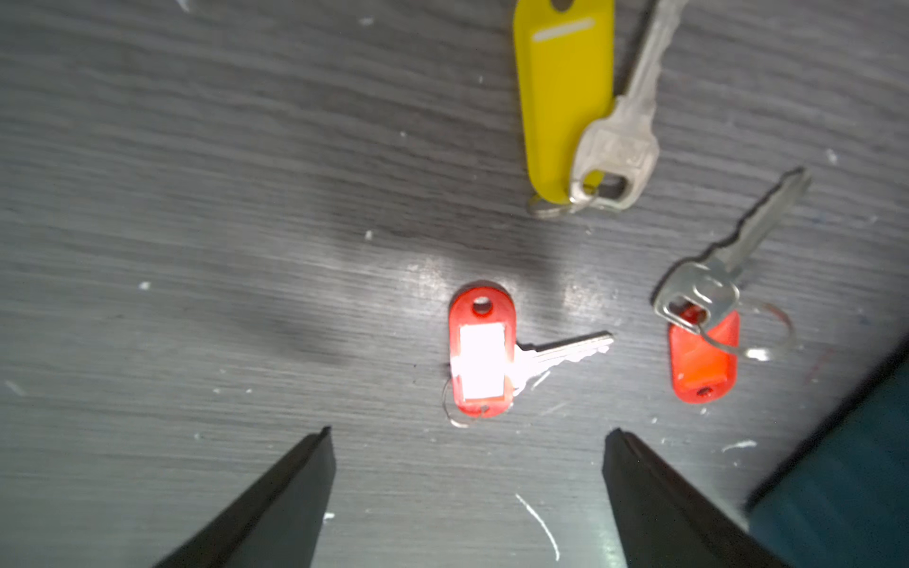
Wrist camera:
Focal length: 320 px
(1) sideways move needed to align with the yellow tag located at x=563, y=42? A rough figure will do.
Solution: right by 2 cm
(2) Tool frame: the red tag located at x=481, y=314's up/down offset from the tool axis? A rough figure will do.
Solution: up by 3 cm
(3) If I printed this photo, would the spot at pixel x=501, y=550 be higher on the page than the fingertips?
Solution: no
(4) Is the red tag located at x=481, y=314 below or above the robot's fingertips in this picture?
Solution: above
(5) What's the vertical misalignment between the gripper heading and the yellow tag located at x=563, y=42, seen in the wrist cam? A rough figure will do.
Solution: up by 10 cm
